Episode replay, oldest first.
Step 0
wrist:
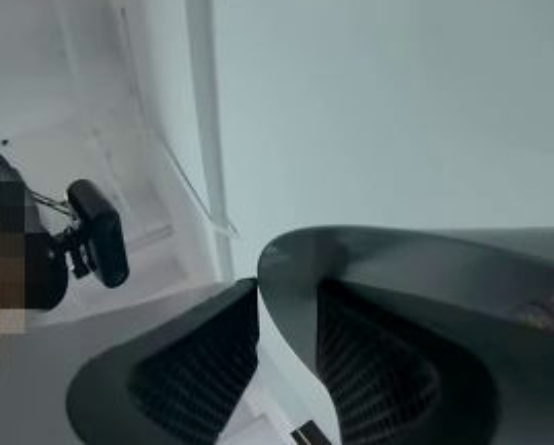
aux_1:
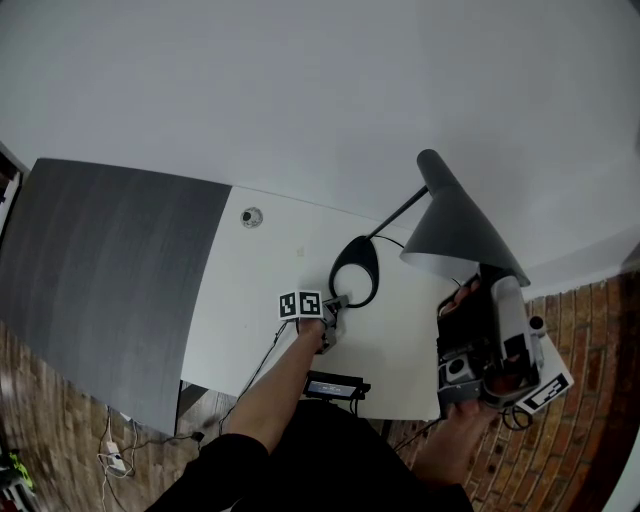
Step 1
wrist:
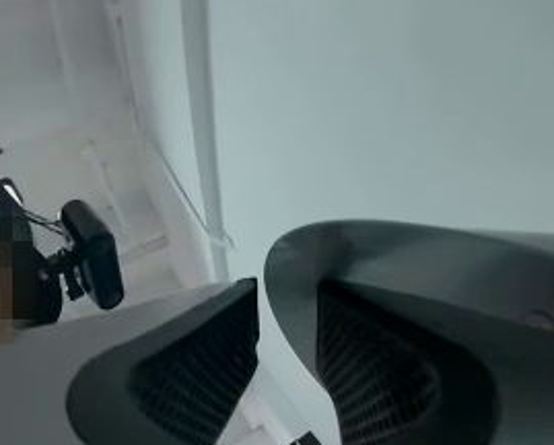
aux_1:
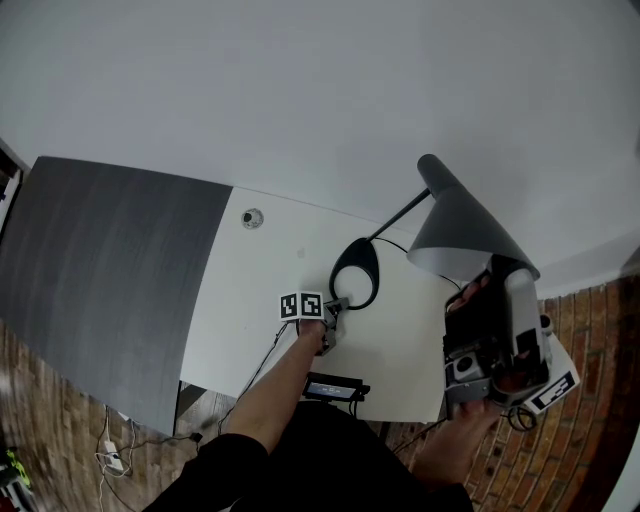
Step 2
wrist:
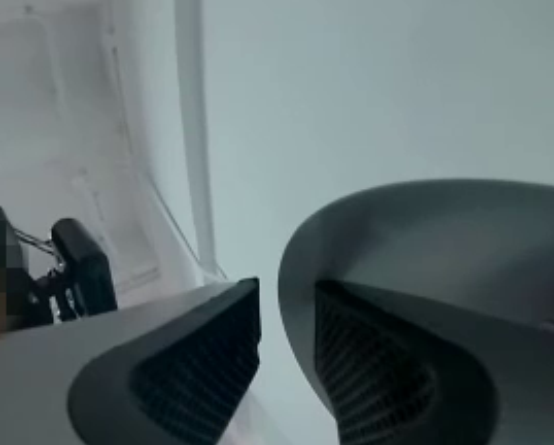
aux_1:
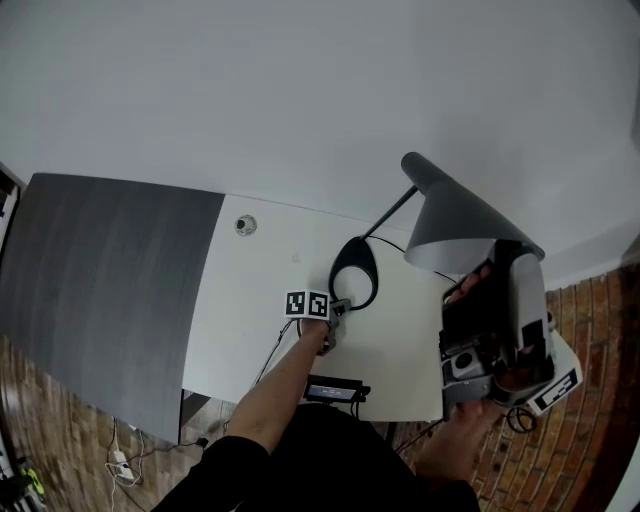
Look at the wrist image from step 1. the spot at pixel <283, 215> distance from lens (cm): 74
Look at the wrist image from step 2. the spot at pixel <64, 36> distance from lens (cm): 114
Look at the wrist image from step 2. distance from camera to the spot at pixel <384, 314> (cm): 9
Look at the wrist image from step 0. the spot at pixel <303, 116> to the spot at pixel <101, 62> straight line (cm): 146
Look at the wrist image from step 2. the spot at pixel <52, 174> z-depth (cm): 159
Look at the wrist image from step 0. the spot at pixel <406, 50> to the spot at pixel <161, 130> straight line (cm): 143
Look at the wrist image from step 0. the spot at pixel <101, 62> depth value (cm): 139
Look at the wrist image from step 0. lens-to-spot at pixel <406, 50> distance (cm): 29
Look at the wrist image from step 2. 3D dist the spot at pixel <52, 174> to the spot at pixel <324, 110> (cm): 180
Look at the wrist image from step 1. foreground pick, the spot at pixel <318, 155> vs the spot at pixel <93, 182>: spot at pixel <318, 155>
